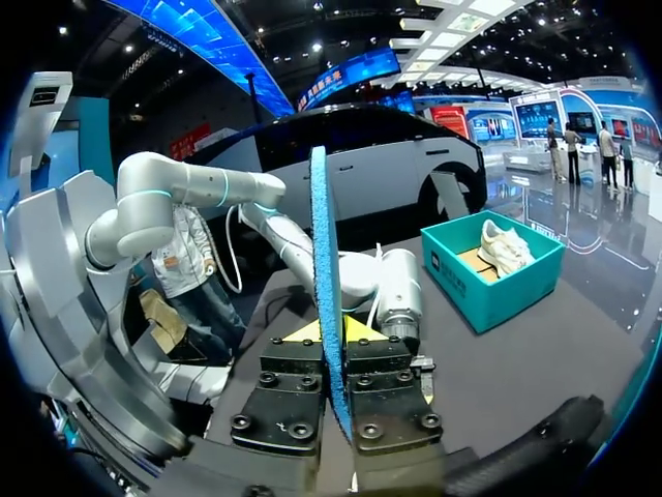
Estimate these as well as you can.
Query: If you measured from the camera, how much farther would point (x=288, y=236) be than the insole at pixel (x=325, y=310)?
Result: Looks like 0.50 meters.
Query: How far away does point (x=499, y=162) sit from the point where this was shot?
Result: 4.56 meters from the camera.
Query: Can you tell how much farther the camera is from point (x=205, y=121) than from point (x=380, y=262)?
Result: Something like 4.01 meters.
